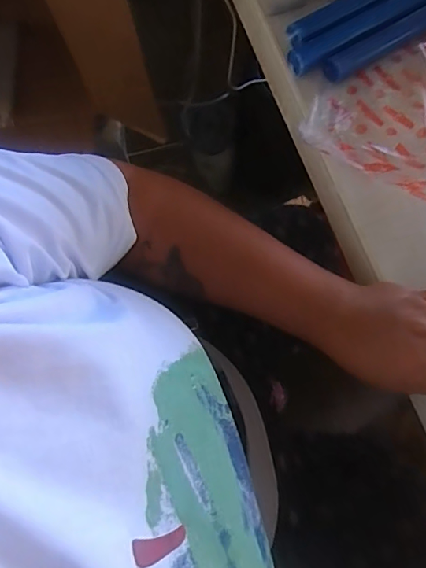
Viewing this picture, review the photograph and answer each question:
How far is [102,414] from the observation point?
22.8cm

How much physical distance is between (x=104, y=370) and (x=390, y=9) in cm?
40.6

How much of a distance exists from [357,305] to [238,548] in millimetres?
174

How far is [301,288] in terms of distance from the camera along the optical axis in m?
0.346

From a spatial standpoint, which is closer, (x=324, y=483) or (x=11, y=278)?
(x=11, y=278)

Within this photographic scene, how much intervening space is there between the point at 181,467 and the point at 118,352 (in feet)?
0.221

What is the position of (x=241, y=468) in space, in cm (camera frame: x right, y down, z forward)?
(1.8, 11.0, 30.2)

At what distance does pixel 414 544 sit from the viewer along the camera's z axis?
0.501 meters

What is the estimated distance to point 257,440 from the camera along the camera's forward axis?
1.451ft

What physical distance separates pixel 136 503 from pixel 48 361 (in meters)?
0.078

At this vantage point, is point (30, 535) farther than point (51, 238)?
No

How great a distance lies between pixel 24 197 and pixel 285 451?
13.47 inches

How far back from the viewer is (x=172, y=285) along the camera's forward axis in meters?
0.384

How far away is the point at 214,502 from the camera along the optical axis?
0.843ft

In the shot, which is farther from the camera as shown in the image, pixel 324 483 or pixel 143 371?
pixel 324 483

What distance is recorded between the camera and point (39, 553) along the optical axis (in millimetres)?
195

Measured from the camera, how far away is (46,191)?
0.279 meters

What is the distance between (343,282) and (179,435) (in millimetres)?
178

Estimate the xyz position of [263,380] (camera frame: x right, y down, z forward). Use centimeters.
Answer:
(5.3, 9.5, 50.0)

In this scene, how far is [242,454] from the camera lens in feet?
1.012

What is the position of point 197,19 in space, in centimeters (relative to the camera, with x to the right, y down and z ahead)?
(-2.5, -41.3, 66.8)

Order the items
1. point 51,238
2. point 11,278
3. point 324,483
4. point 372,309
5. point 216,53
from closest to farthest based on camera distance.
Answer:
point 11,278, point 51,238, point 372,309, point 324,483, point 216,53

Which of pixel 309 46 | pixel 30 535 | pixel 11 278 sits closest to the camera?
pixel 30 535
